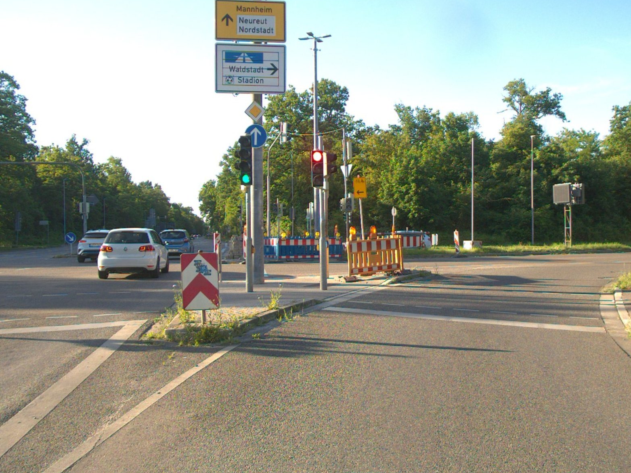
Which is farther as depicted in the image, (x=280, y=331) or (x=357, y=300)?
(x=357, y=300)

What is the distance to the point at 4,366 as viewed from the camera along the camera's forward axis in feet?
24.1

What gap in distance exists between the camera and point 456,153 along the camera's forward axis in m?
73.4

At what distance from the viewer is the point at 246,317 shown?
32.1 ft

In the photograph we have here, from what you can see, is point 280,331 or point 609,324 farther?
point 609,324

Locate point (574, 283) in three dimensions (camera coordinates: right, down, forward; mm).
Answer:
(7199, 1239, 17930)

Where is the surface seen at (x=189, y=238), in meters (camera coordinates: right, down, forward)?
(-6.44, 0.11, 33.46)

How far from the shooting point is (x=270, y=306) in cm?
1147

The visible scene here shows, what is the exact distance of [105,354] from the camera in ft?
26.1

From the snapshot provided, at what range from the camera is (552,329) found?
1013 cm

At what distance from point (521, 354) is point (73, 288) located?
40.7 ft

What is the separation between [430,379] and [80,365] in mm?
3833

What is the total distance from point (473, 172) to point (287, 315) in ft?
207

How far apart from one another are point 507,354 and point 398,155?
5592 centimetres

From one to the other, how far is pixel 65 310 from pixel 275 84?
762 cm

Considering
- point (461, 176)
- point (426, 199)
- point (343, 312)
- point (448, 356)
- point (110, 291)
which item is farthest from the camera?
point (461, 176)

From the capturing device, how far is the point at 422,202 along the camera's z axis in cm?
6391

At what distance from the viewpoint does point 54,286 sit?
673 inches

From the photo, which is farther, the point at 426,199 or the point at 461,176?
the point at 461,176

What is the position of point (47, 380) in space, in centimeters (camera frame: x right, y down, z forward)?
(-266, 136, 656)

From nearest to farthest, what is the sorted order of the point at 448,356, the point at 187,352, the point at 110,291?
1. the point at 448,356
2. the point at 187,352
3. the point at 110,291

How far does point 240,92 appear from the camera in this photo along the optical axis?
16618 millimetres

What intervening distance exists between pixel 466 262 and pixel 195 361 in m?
21.8
